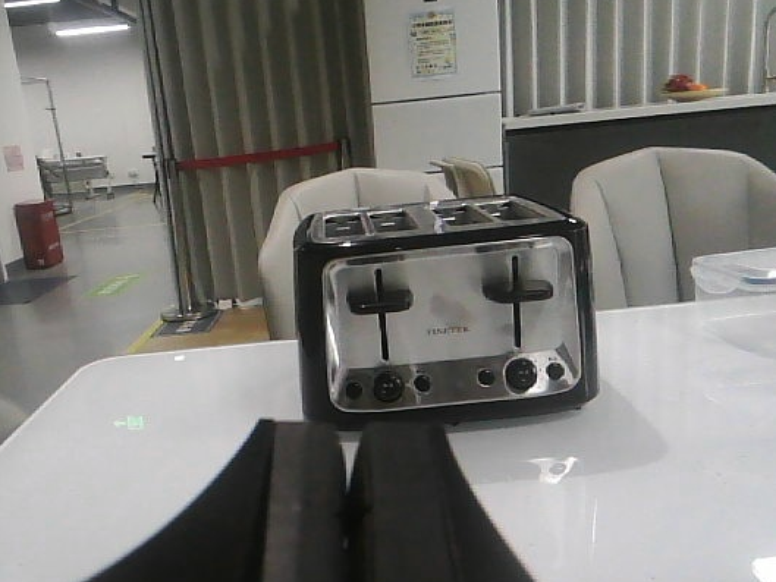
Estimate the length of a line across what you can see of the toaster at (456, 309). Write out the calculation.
Physical size ≈ 24.8 cm
Edges: (294, 323), (591, 298)
Size in the image = √((591 - 294)² + (323 - 298)²) = 298 px
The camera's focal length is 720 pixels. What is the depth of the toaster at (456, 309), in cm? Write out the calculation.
Depth = focal length × physical size / size in the image = 720 × 24.8 / 298 = 59.9 cm
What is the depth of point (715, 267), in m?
0.792
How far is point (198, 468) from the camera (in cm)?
59.2
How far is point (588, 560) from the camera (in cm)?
42.6
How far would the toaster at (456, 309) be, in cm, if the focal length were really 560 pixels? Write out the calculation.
Depth = focal length × physical size / size in the image = 560 × 24.8 / 298 = 46.6 cm
